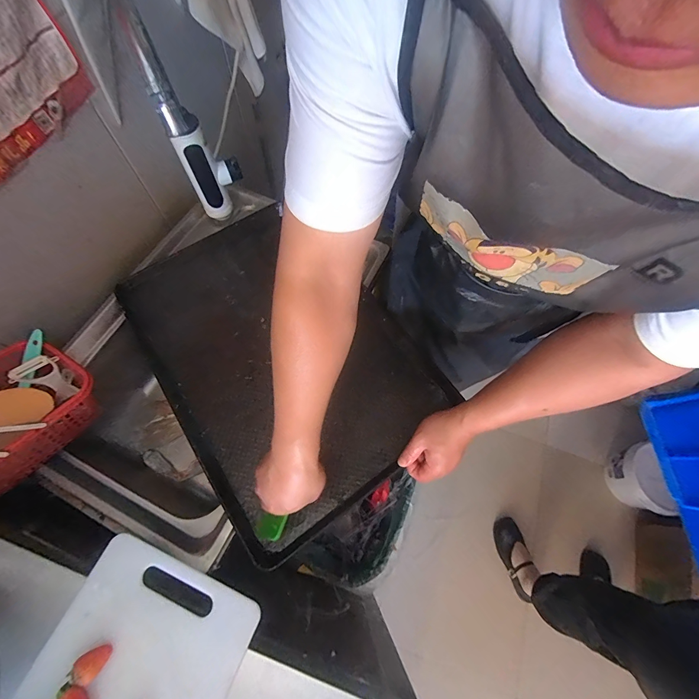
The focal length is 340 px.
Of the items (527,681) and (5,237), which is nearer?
(5,237)

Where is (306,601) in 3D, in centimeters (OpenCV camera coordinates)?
(-7.7, 44.9, 60.1)

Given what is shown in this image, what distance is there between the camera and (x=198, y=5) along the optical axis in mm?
646

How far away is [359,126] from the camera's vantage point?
0.763 feet

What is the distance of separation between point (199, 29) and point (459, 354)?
2.891 ft

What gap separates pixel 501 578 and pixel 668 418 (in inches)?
41.14

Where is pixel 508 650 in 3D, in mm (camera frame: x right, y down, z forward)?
(520, 984, 1102)

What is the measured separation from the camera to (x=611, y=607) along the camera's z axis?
2.482 feet

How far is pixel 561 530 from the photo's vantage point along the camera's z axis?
1.200 m

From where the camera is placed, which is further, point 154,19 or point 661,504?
point 661,504

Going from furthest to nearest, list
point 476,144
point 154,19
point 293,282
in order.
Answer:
1. point 154,19
2. point 293,282
3. point 476,144

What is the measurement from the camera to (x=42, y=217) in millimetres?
564

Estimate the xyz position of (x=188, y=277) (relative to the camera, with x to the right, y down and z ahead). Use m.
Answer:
(-0.327, -0.146, 0.686)

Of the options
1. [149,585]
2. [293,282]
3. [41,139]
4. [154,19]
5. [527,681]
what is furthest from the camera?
[527,681]

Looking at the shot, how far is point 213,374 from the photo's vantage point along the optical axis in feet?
2.034

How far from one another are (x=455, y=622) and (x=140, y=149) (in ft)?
5.333

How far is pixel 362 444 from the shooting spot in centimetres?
56.8

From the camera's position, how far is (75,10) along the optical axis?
46.8cm

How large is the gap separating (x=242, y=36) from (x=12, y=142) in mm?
515

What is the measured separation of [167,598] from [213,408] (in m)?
0.271

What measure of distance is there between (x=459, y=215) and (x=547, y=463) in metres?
1.331

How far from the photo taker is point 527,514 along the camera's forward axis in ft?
4.044

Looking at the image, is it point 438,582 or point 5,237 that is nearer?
point 5,237
